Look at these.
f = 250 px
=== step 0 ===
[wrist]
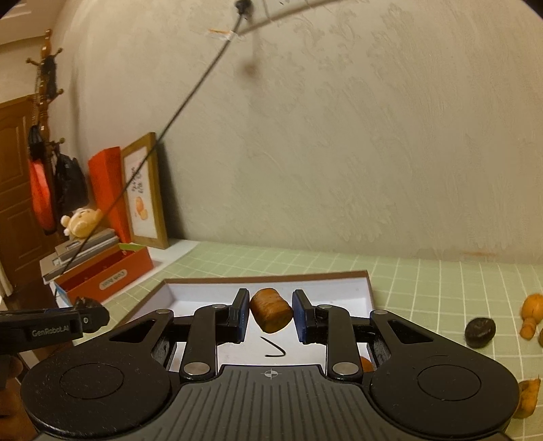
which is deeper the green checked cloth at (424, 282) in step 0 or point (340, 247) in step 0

Point (340, 247) in step 0 is the farther one.

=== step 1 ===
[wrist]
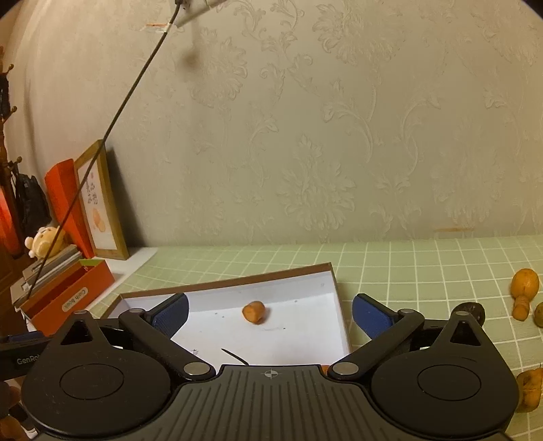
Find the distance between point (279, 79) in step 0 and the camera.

Roughly 420 millimeters from the viewpoint.

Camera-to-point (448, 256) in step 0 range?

372 millimeters.

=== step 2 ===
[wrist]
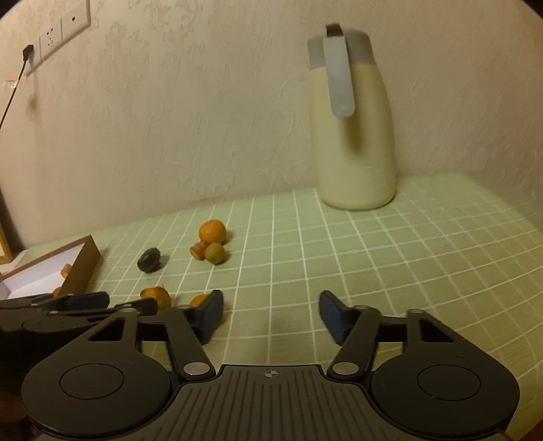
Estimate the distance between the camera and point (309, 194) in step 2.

The depth is 441 millimeters.

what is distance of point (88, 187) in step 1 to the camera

630 millimeters.

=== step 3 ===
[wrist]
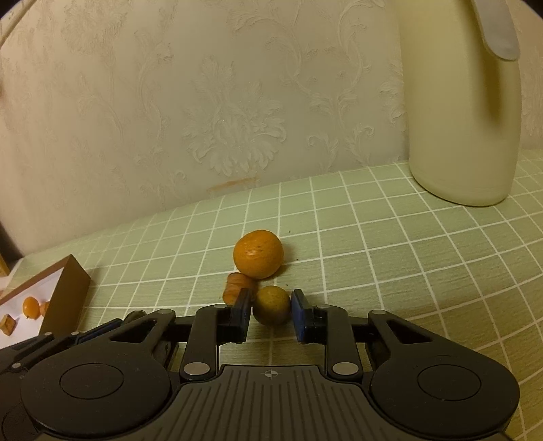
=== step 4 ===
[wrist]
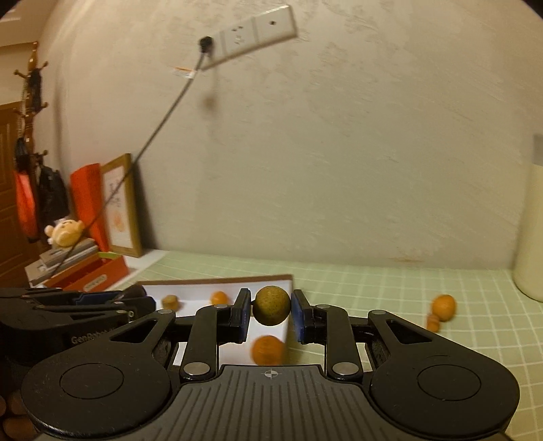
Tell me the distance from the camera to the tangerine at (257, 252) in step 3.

Looks like 180 millimeters.

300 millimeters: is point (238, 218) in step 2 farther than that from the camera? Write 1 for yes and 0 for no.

1

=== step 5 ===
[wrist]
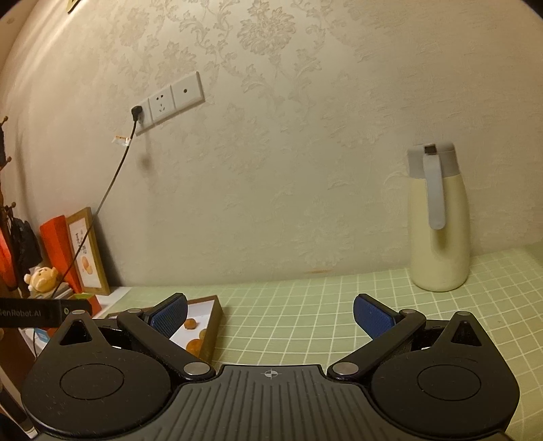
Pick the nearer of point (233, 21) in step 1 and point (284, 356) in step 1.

Point (284, 356) in step 1 is closest.

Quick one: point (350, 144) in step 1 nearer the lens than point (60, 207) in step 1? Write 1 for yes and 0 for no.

1

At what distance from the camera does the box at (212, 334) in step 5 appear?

About 441 millimeters from the camera.

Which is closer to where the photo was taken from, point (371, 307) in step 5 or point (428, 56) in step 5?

Closer: point (371, 307) in step 5

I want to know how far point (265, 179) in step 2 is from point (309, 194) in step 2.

99 millimeters

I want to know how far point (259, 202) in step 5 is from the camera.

Its depth is about 599 millimeters.

